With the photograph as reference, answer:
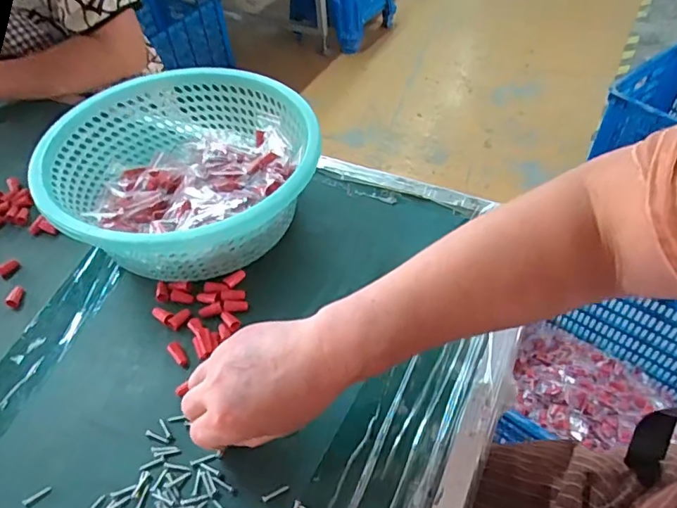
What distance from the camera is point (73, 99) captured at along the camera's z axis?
799mm

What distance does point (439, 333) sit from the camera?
33.3 cm

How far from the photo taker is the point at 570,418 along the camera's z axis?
3.299 feet

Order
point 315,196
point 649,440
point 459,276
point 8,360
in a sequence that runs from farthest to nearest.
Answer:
point 315,196 > point 8,360 > point 649,440 > point 459,276

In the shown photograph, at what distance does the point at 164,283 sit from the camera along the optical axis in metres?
0.509

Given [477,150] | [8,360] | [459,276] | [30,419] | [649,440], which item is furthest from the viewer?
[477,150]

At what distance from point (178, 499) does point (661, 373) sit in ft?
3.584

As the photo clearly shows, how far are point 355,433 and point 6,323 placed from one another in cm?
37.7

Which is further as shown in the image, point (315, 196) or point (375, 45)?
point (375, 45)

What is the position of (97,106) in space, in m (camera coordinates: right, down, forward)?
(-0.266, -0.163, 0.558)

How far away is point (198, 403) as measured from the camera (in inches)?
14.20

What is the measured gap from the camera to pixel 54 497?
0.391 meters

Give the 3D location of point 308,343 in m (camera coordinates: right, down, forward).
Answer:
(-0.020, 0.060, 0.338)

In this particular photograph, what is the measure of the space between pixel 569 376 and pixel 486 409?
30.34 inches

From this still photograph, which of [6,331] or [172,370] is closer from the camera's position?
[172,370]

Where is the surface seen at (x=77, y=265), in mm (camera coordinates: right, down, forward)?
(-285, 13, 553)

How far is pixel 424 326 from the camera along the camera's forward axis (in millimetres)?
330

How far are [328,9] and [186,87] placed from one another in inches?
69.62

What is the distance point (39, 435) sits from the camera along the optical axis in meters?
0.423

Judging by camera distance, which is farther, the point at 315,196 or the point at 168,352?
the point at 315,196

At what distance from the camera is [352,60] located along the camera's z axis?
82.50 inches

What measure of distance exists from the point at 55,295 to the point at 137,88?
0.806 ft

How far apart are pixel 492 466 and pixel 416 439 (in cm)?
9.9
